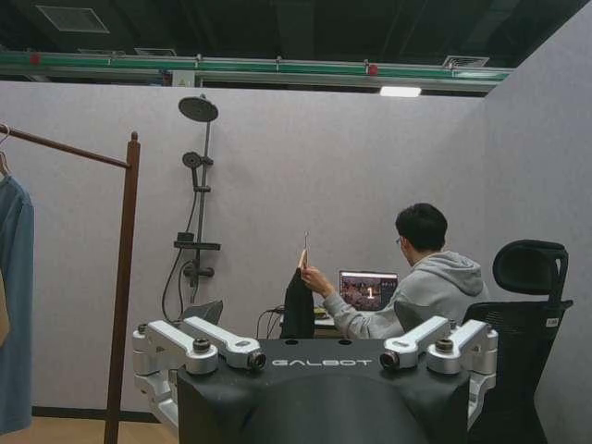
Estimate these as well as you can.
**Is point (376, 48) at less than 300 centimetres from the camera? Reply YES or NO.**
NO

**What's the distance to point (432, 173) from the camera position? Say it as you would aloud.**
two hundred thirty-three centimetres

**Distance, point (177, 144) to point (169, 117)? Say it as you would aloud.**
twenty centimetres

